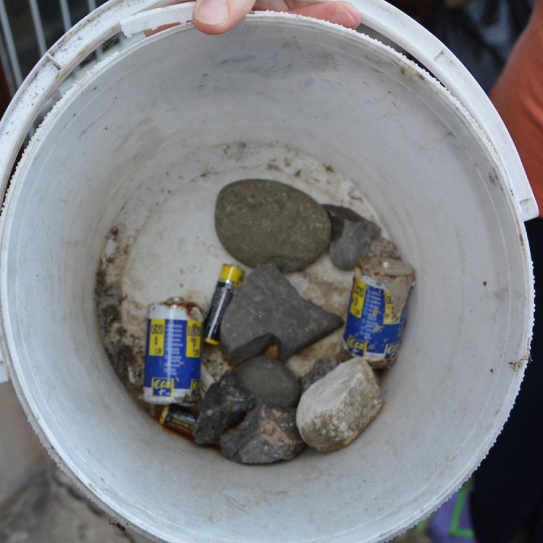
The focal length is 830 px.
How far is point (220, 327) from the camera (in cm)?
48.9
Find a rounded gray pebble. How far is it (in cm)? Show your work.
Pixel: (271, 225)
Edges: (216, 207), (329, 242)
Span in the image = √((329 - 216)² + (242 - 207)²) = 118 px
Actual span ≈ 7.2 cm
Distance from the camera = focal length × actual span / span in the image = 830 × 7.2 / 118 = 50.6 cm
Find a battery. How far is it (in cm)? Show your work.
Pixel: (378, 310)
Edges: (369, 363), (386, 258)
Span in the image = √((386 - 369)² + (363 - 258)²) = 106 px
Actual span ≈ 6.0 cm
Distance from the camera = focal length × actual span / span in the image = 830 × 6.0 / 106 = 47.0 cm
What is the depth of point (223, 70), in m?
0.438
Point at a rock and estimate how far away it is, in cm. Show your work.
Pixel: (271, 318)
Edges: (221, 322), (340, 317)
Span in the image = √((340 - 221)² + (322 - 317)²) = 119 px
Actual span ≈ 7.0 cm
Distance from the camera = focal length × actual span / span in the image = 830 × 7.0 / 119 = 48.8 cm
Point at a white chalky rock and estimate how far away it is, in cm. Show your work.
Pixel: (339, 406)
Edges: (307, 443), (371, 368)
Span in the image = √((371 - 307)² + (443 - 368)²) = 99 px
Actual span ≈ 5.2 cm
Distance from the camera = focal length × actual span / span in the image = 830 × 5.2 / 99 = 43.6 cm
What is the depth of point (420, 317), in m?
0.465
